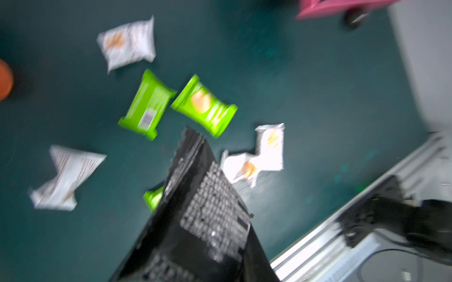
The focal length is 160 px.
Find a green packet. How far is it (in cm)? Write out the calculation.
Location: (195, 103)
Opposite edges: (182, 90), (228, 124)
Apparent size = √((228 - 182)² + (124 - 90)²) = 57 px
Physical size ≈ 8.7 cm
Depth = focal length · physical size / apparent size = 160 · 8.7 / 57 = 24.4 cm
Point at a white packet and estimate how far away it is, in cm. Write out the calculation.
Location: (126, 42)
Opposite edges: (102, 53), (153, 38)
Apparent size = √((153 - 102)² + (53 - 38)²) = 53 px
Physical size ≈ 7.1 cm
Depth = focal length · physical size / apparent size = 160 · 7.1 / 53 = 21.4 cm
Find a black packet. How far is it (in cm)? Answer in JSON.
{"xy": [214, 236], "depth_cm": 6.1}
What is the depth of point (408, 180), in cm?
39.9
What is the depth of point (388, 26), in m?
0.387
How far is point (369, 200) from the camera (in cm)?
34.6
